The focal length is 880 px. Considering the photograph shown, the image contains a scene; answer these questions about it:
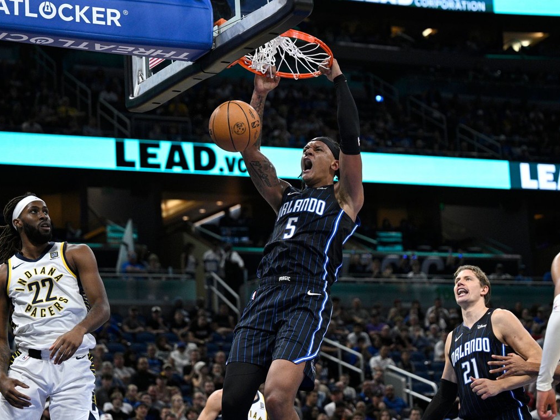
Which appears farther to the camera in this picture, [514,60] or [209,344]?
[514,60]

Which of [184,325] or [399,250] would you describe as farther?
[399,250]

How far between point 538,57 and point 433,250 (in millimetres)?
10804

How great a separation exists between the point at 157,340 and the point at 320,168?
10142 millimetres

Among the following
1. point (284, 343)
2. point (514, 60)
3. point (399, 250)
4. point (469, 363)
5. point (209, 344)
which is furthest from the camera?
point (514, 60)

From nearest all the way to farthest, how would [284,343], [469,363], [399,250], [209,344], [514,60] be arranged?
[284,343] < [469,363] < [209,344] < [399,250] < [514,60]

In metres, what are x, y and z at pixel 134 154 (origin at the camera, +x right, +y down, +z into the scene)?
(-3.79, -1.45, 23.26)

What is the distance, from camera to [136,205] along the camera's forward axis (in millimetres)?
26894

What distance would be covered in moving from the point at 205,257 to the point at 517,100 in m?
16.6

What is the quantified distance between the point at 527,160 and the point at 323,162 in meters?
22.7

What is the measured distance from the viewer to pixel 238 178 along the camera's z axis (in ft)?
85.5

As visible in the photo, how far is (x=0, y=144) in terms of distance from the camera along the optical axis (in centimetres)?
2192

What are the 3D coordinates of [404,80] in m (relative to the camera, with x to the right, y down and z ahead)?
(4.56, -4.75, 32.24)

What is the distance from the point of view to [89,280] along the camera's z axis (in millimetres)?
6139

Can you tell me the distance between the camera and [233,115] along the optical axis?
6250 mm

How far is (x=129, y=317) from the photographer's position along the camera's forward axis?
16.8 metres

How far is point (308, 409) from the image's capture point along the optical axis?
13298 mm

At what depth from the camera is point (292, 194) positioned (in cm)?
624

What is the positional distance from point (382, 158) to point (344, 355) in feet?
33.7

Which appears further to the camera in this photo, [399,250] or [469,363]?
[399,250]

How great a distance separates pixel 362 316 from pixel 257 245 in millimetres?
5901

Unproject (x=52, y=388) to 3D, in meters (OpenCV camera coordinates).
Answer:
(-1.50, 1.19, 5.92)

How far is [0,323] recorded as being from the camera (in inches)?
245
